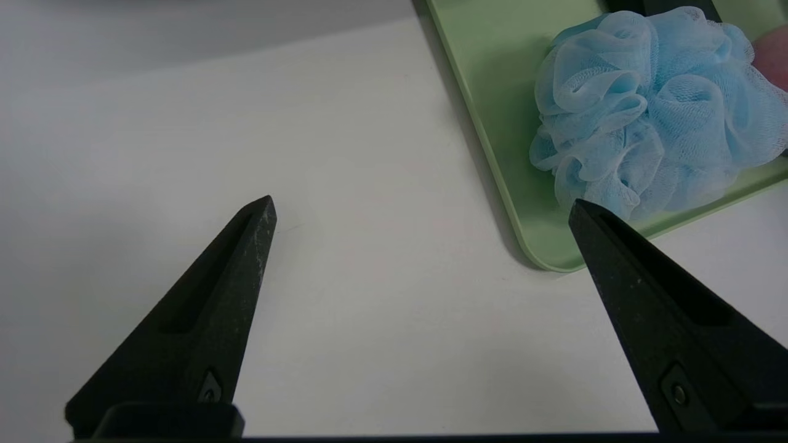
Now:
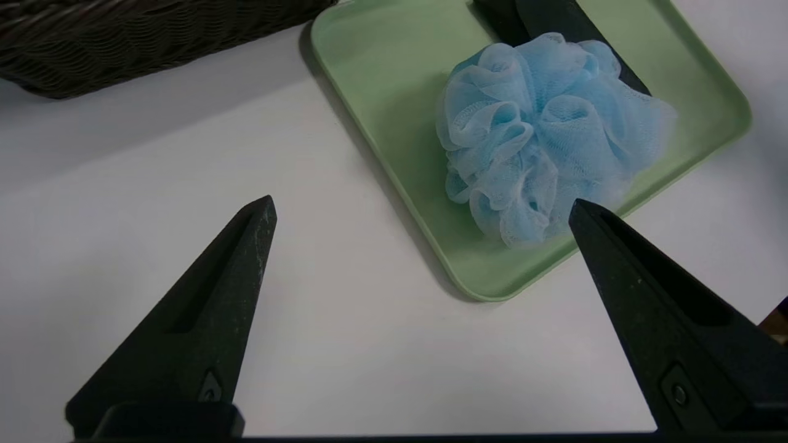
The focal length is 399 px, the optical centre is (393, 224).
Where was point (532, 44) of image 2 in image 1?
[666, 16]
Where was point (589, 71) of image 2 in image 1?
[719, 54]
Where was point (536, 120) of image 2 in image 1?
[651, 96]
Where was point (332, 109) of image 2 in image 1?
[432, 53]
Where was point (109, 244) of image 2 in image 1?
[208, 143]
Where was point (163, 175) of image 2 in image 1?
[264, 87]
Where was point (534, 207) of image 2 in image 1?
[626, 184]
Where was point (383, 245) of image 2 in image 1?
[458, 196]
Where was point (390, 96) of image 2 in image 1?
[490, 50]
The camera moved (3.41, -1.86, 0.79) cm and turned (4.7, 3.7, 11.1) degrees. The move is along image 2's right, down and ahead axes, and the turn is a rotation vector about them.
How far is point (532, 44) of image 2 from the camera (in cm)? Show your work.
In image 1: (666, 16)
Lens distortion: small
With the camera's turn undone = (666, 16) rotated by (-4.7, -3.7, -11.1) degrees = (582, 21)
Parallax in x = 582 - 532 = 50 px
Pixels from centre = 582 - 393 = 189 px
Depth = (focal length * move right - pixels from centre * move ahead) / parallax = (399 * 3.41 - 189 * 0.79) / 50 = (1360.59 - 149.31) / 50 = 1211.28 / 50 = 24.2 cm
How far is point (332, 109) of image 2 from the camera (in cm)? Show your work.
In image 1: (432, 53)
Lens distortion: small
With the camera's turn undone = (432, 53) rotated by (-4.7, -3.7, -11.1) degrees = (376, 89)
Parallax in x = 376 - 332 = 44 px
Pixels from centre = 376 - 393 = -17 px
Depth = (focal length * move right - pixels from centre * move ahead) / parallax = (399 * 3.41 - (-17) * 0.79) / 44 = (1360.59 - (-13.43)) / 44 = 1374.02 / 44 = 31.2 cm
